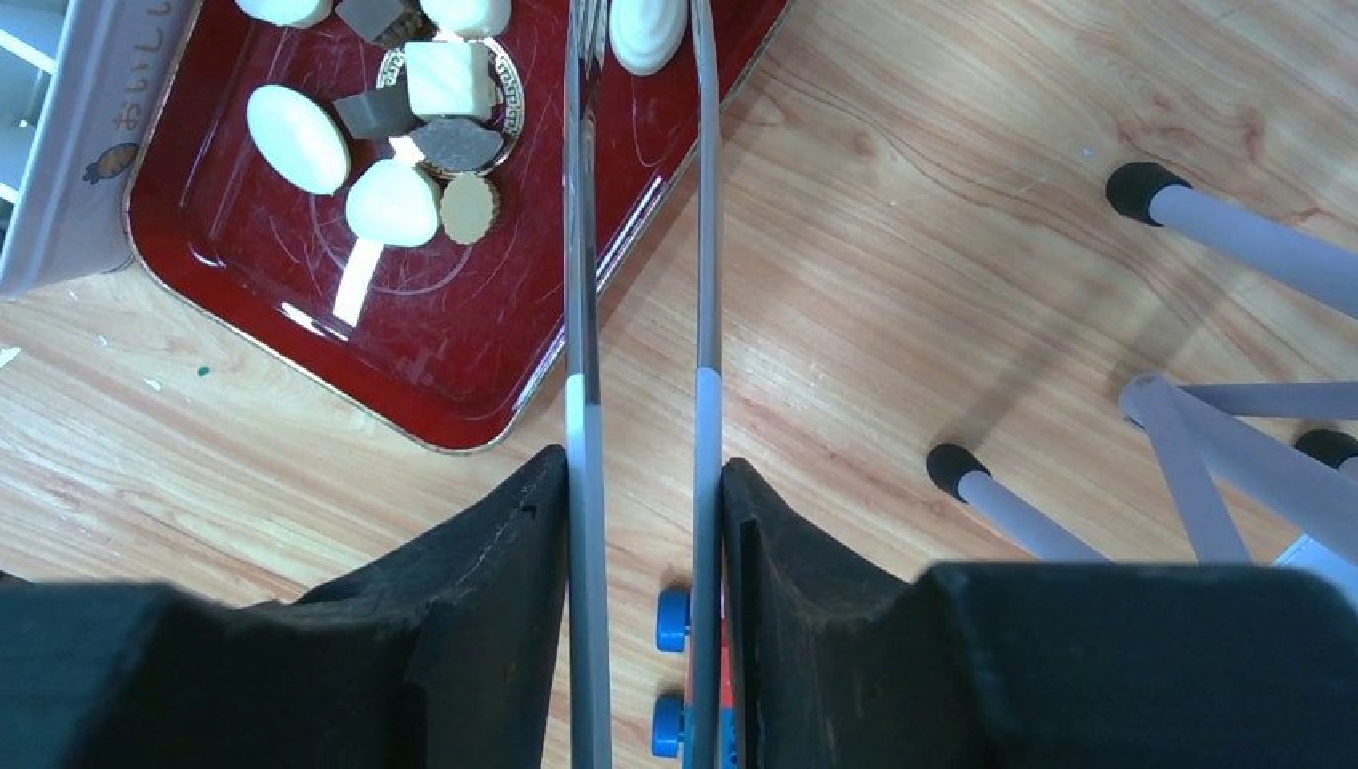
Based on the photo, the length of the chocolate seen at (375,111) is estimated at 24 millimeters.
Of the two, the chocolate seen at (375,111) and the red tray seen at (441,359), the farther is the red tray.
